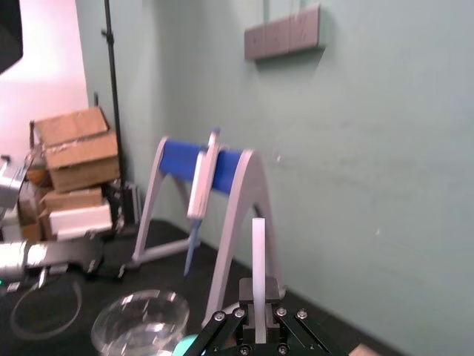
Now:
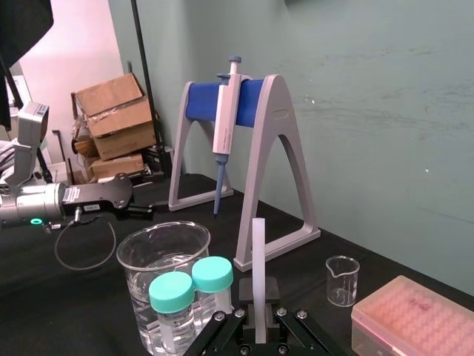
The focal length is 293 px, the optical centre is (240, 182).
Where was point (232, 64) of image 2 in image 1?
[212, 134]
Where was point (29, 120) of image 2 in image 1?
[7, 186]
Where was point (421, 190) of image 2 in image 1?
[374, 249]
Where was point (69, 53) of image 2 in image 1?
[32, 78]
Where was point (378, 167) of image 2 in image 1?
[336, 224]
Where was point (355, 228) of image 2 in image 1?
[315, 280]
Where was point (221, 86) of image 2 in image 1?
[199, 155]
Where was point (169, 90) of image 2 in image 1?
[136, 127]
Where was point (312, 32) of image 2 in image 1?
[280, 97]
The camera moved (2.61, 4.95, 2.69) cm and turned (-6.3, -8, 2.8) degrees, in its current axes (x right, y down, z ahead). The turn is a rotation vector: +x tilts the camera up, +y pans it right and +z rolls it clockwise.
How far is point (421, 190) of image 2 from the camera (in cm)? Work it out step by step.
In image 1: (374, 249)
Lens distortion: small
With the camera's turn undone = (374, 249) rotated by (6.3, 8, -2.8) degrees = (427, 212)
Shift in y = 212 - 190 = 22 px
Pixels from centre = 212 - 182 = 30 px
Depth = (focal length * move down - pixels from centre * move ahead) / shift = (293 * 4.95 - 30 * 2.69) / 22 = (1450.35 - 80.7) / 22 = 1369.65 / 22 = 62.3 cm
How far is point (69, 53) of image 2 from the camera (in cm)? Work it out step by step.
In image 1: (32, 78)
Lens distortion: small
With the camera's turn undone = (32, 78) rotated by (6.3, 8, -2.8) degrees = (76, 60)
Shift in x = 76 - 69 = 7 px, too small to triangulate
Estimated depth: about 220.8 cm
